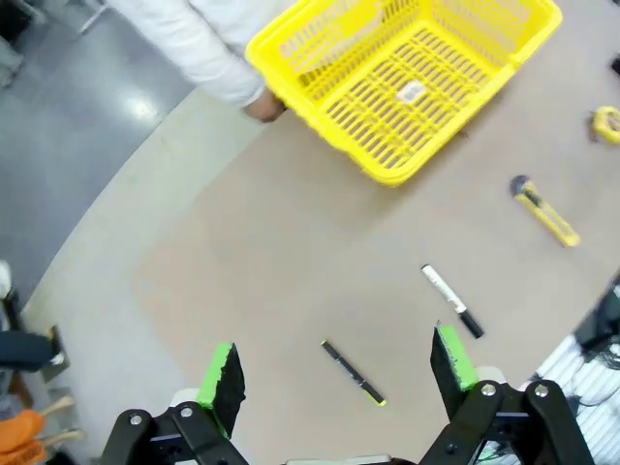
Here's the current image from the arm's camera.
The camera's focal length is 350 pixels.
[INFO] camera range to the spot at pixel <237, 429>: 533 millimeters
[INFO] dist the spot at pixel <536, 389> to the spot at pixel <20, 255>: 2863 millimeters
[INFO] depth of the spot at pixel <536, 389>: 102 millimeters
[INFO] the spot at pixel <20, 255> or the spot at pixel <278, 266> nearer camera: The spot at pixel <278, 266>
